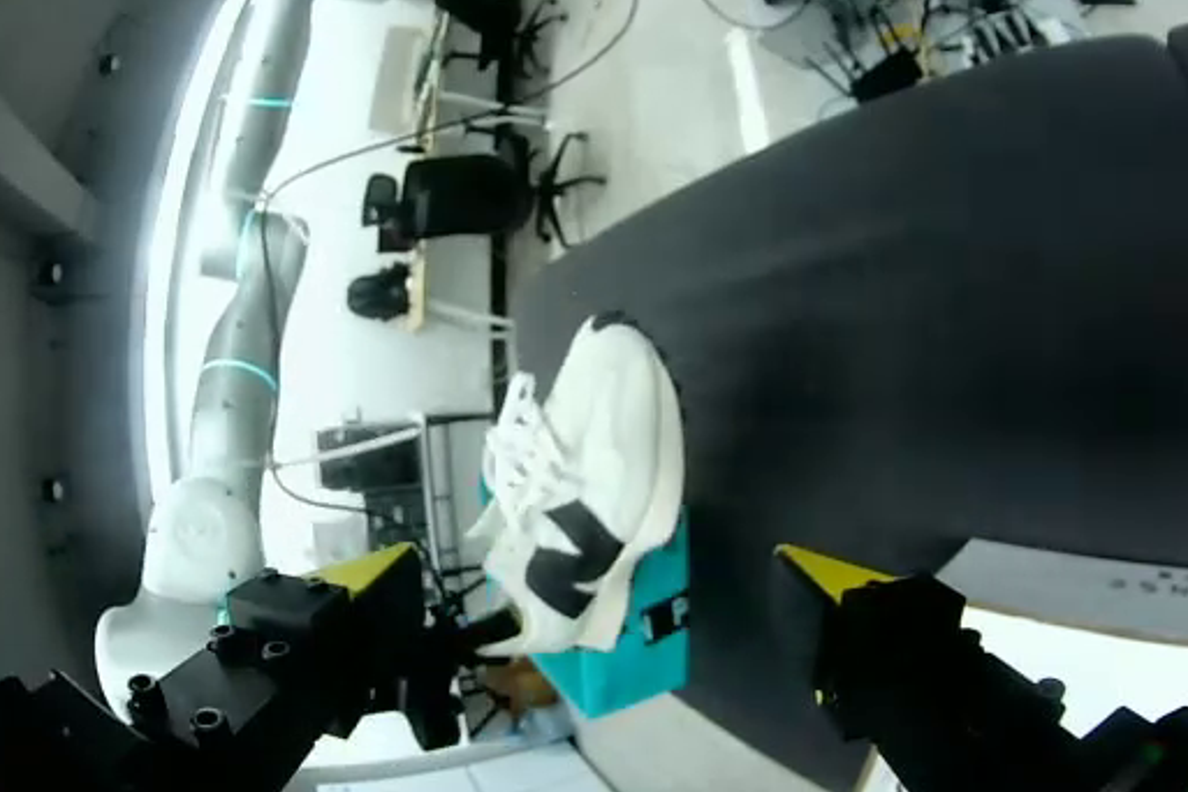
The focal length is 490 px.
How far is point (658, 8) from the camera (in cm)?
180.4
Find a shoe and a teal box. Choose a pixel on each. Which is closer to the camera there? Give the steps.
Shoe: at (584, 466), depth: about 29.8 cm
Teal box: at (600, 682), depth: about 51.4 cm
Compare the depths: 29.8 < 51.4
Answer: shoe
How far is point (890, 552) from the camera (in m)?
0.344
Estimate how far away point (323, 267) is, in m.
2.843
